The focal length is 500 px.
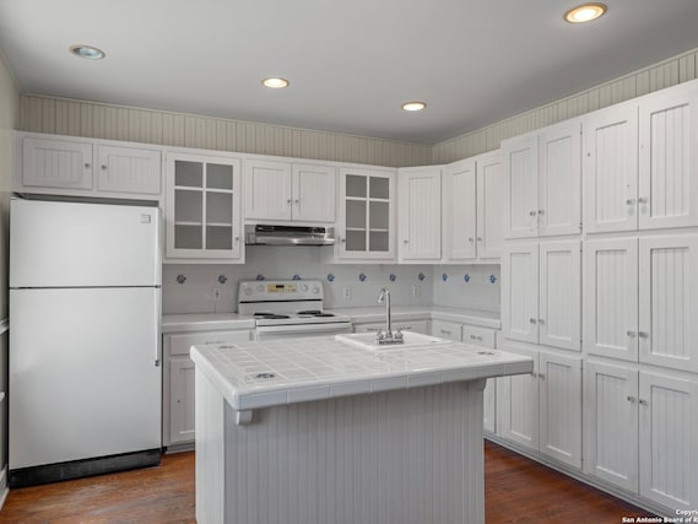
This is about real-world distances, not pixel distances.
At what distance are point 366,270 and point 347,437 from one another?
2.74m

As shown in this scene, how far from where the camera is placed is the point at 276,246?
427 cm

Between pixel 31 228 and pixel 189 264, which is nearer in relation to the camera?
pixel 31 228

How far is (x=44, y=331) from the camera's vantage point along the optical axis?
9.70 ft

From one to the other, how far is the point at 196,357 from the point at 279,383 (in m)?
0.68

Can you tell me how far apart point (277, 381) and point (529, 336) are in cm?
215

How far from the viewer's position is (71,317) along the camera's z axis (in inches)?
119

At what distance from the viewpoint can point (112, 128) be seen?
372 cm

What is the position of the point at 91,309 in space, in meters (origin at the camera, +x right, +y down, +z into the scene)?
(-1.61, 0.30, 3.07)

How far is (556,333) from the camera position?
317 cm

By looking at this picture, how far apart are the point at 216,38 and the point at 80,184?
1.53m

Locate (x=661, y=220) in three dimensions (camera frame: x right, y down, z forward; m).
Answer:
(1.59, -0.21, 2.58)

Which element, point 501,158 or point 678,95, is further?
point 501,158

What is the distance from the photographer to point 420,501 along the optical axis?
224 centimetres

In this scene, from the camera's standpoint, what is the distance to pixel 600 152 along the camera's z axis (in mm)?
2906

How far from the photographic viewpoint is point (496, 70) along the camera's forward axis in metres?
3.09

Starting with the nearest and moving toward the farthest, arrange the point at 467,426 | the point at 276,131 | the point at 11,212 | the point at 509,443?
the point at 467,426 → the point at 11,212 → the point at 509,443 → the point at 276,131

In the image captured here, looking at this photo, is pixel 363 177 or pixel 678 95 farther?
pixel 363 177

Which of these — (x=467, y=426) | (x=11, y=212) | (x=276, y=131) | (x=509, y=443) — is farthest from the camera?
(x=276, y=131)

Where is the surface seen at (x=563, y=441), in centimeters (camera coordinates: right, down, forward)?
(133, 111, 313)

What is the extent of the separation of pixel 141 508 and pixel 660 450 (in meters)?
2.76

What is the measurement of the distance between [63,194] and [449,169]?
3.00 m

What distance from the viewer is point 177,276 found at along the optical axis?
3.95m
